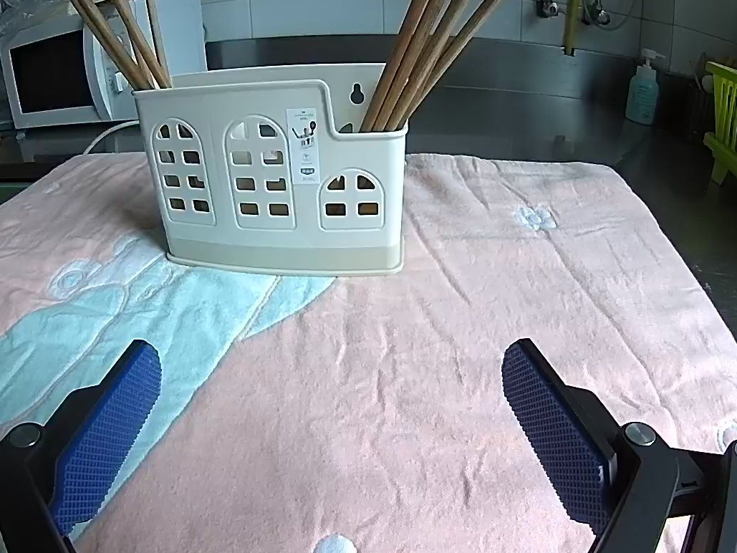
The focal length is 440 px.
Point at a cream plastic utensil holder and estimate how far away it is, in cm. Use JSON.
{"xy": [259, 189], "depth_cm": 30.3}
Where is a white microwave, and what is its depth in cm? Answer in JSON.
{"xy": [61, 79], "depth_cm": 79.7}
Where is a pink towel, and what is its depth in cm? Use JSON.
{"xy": [363, 418], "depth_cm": 21.4}
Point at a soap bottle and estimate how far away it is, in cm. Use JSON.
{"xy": [642, 89], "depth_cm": 73.0}
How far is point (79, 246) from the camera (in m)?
0.376
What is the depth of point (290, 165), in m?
0.292
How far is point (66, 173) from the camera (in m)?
0.557
